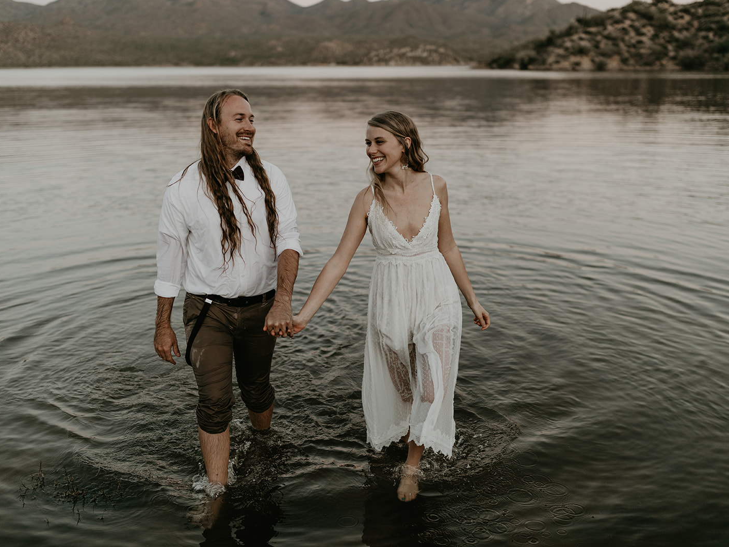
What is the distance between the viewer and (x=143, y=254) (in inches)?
437

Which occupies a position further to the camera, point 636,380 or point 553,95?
point 553,95

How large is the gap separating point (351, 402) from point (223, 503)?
6.37 feet

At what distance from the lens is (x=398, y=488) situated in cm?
476

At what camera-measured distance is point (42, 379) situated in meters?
6.57

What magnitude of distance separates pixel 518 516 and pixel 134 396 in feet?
13.4

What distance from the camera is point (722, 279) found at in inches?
364

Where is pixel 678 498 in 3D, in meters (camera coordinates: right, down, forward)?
(2.49, 1.78, 4.68)

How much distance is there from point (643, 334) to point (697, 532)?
366 cm

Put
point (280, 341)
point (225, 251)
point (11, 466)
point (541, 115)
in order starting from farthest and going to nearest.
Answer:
point (541, 115) → point (280, 341) → point (11, 466) → point (225, 251)

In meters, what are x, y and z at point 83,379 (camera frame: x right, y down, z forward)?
(-3.18, 1.19, 6.60)

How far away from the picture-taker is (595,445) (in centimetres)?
541

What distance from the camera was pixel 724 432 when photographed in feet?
18.1

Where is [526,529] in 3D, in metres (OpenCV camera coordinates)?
(1.19, 1.89, 4.33)

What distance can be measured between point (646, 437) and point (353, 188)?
12.0m

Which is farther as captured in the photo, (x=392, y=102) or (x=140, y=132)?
(x=392, y=102)

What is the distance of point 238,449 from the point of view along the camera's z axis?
5.35 metres

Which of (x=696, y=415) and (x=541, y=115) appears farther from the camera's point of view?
(x=541, y=115)

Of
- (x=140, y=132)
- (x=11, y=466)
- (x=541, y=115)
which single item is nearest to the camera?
(x=11, y=466)

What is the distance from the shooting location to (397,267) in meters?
4.49

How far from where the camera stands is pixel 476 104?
4221cm

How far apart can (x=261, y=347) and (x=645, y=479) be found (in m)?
3.36

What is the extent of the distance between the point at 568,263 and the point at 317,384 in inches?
224
